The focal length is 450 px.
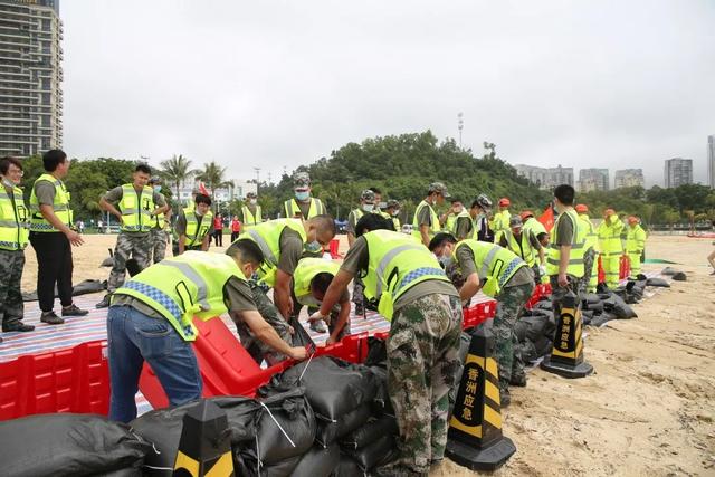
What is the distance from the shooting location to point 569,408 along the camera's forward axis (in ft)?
11.6

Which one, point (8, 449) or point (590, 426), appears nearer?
point (8, 449)

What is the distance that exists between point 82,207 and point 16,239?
37687 mm

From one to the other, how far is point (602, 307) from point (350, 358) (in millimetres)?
5239

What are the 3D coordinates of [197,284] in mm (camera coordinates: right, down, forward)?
(-793, 227, 2207)

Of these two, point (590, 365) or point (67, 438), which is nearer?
point (67, 438)

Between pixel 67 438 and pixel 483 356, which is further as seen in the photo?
pixel 483 356

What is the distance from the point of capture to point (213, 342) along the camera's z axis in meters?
2.91

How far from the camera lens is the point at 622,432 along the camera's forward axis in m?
3.14

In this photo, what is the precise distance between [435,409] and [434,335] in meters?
0.53

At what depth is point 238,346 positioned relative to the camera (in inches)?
117

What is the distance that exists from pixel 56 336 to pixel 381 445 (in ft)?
12.5

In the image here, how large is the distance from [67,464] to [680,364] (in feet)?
18.5

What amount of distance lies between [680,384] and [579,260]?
187 cm

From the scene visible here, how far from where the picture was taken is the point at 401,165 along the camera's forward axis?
76.2 meters

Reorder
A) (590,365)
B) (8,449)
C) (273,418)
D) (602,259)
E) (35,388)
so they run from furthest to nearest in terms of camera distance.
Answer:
(602,259) > (590,365) > (35,388) > (273,418) > (8,449)

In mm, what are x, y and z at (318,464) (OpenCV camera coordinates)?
(-174, 1017, 2010)

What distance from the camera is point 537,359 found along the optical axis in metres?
4.76

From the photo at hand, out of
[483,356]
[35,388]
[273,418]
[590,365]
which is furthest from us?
[590,365]

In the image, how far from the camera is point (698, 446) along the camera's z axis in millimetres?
2984

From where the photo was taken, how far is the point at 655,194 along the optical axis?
61.9m

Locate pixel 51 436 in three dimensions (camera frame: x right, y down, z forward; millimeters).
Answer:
(-911, 589, 1329)

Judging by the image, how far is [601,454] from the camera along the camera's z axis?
2840mm
